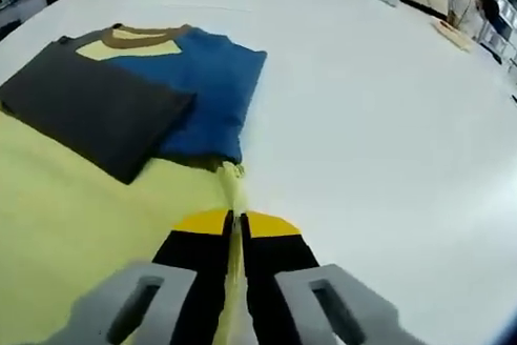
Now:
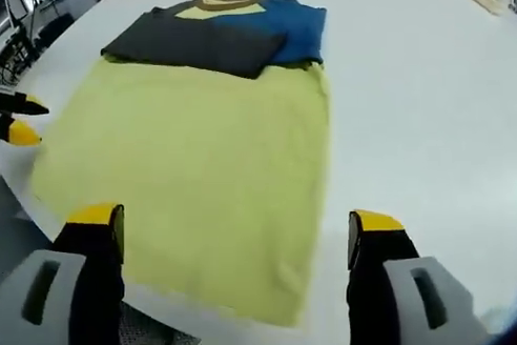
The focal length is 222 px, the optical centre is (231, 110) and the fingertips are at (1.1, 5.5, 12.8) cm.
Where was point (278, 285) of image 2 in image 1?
out of view
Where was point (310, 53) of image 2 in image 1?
[224, 139]
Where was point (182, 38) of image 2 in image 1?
[66, 90]
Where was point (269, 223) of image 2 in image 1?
out of view
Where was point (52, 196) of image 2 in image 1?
out of view
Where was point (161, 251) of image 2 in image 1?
out of view
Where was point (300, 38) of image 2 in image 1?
[215, 105]
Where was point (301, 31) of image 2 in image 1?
[220, 90]
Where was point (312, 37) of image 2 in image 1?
[235, 103]
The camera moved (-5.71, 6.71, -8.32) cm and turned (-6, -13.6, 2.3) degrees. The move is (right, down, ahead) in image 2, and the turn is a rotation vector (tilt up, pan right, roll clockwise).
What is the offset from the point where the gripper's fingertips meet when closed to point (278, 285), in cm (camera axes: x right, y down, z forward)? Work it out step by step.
Same point in image 1: out of view, so can't triangulate
Depth ≈ 11.0 cm
Right of the camera ≈ 3.1 cm
Down from the camera ≈ 11.5 cm
From the fingertips = (right, down, depth) - fingertips = (3.1, 11.5, 11.0) - (1.1, 5.5, 12.8) = (2.0, 6.0, -1.8) cm
If I closed now, would that point be between the fingertips? no
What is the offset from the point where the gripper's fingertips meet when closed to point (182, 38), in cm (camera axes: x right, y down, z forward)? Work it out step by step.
Same point in image 1: (66, 90)
Lens distortion: too large to triangulate
Depth ≈ 30.7 cm
Right of the camera ≈ -7.2 cm
Down from the camera ≈ -10.5 cm
From the fingertips = (right, down, depth) - fingertips = (-7.2, -10.5, 30.7) - (1.1, 5.5, 12.8) = (-8.3, -16.0, 17.9) cm
If I closed now, would that point be between the fingertips? no
